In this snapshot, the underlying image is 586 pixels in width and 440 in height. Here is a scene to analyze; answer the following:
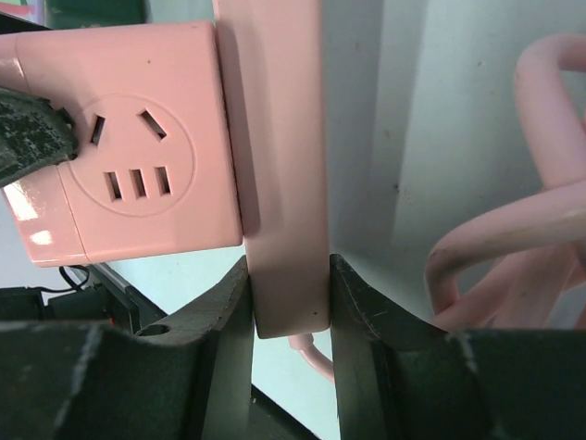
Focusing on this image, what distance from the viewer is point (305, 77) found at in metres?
0.094

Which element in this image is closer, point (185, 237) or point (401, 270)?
point (185, 237)

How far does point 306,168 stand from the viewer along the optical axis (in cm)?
10.5

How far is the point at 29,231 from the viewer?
0.327 feet

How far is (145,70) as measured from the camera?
3.43 inches

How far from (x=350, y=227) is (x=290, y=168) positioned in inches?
2.29

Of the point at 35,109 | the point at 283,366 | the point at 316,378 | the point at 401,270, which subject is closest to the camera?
the point at 35,109

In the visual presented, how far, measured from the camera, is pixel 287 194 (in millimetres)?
107

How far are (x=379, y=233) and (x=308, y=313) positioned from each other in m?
0.043

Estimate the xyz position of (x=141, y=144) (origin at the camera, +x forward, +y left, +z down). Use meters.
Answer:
(0.093, 0.039, -0.020)

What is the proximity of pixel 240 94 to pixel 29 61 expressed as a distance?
4.9 centimetres

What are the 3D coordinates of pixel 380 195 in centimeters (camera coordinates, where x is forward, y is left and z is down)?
(14.0, -3.3, -1.0)

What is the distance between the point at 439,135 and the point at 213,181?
0.075m

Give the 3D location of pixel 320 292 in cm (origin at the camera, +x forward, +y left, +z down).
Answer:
(12.3, -0.9, 2.4)

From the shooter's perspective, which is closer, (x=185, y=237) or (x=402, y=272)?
(x=185, y=237)

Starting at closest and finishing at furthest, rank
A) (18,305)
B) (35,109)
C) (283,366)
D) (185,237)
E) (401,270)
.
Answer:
(35,109)
(185,237)
(401,270)
(283,366)
(18,305)

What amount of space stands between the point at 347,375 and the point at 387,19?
118mm

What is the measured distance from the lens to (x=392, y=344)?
2.48 inches

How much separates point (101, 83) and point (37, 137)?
0.019 m

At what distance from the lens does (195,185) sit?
0.099m

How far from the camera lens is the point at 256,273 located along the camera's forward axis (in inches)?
4.66

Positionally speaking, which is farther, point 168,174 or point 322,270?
point 322,270

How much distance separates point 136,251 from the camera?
0.345 feet
